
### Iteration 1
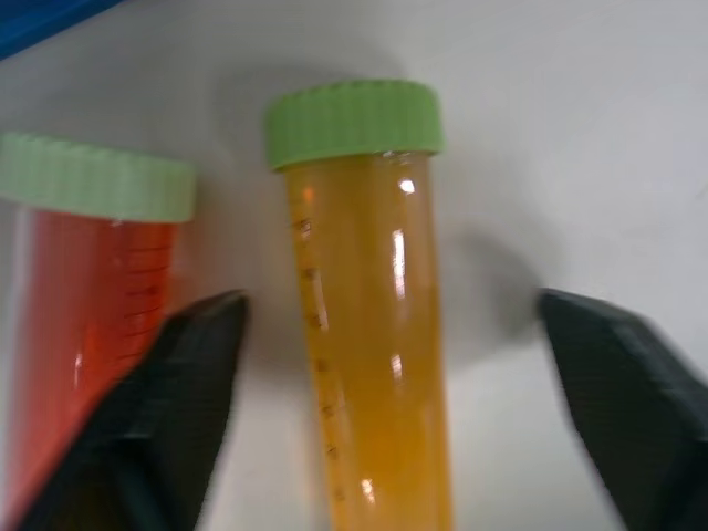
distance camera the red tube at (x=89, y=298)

The camera is 9.2cm from the red tube at (x=89, y=298).


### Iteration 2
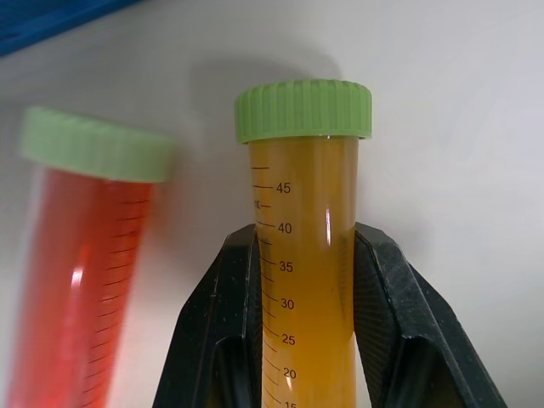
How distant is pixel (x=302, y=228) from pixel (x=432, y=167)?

roughly 4.8cm

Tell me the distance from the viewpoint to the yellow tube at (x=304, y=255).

Close to 8.0cm.

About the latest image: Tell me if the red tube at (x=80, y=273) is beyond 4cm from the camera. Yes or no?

yes


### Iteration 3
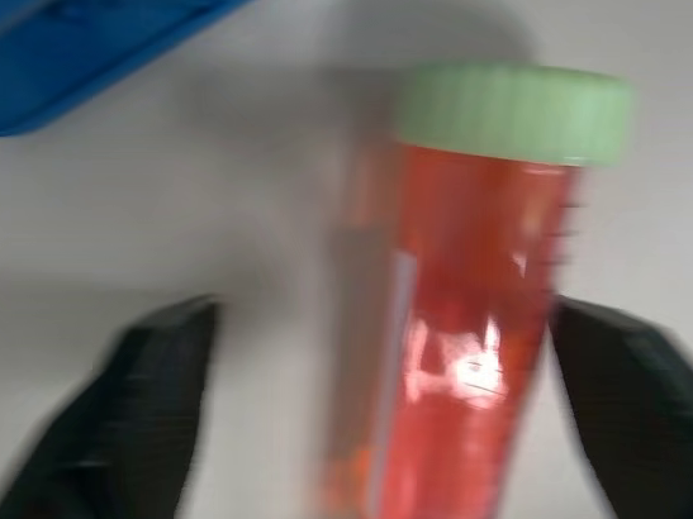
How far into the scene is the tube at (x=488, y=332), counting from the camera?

Looks like 8.7cm.

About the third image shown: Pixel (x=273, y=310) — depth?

Pixel (x=273, y=310) sits about 10.8cm away.


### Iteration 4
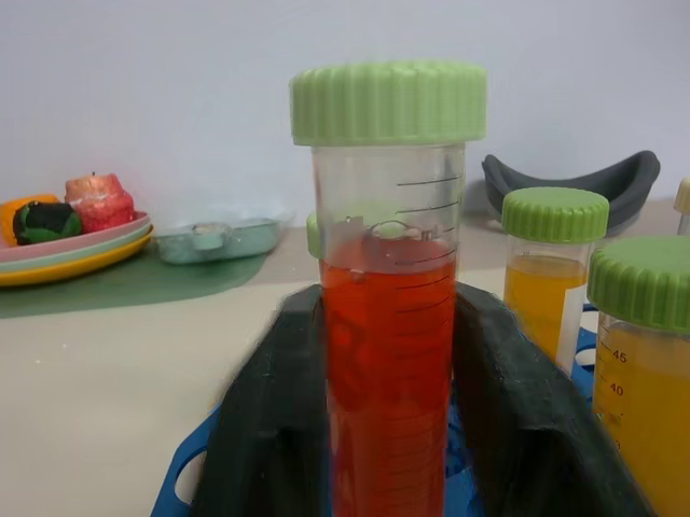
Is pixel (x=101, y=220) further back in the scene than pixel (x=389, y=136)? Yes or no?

yes

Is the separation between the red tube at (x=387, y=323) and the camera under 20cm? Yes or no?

yes


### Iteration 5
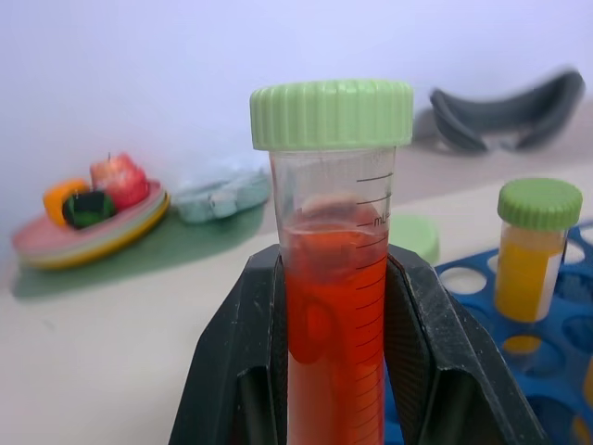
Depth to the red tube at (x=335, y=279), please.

7.5cm.

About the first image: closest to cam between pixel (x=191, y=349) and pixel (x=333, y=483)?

That would be pixel (x=191, y=349).

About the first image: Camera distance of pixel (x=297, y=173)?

Around 8.9cm.

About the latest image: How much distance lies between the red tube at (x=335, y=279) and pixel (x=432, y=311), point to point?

About 1.9cm apart.

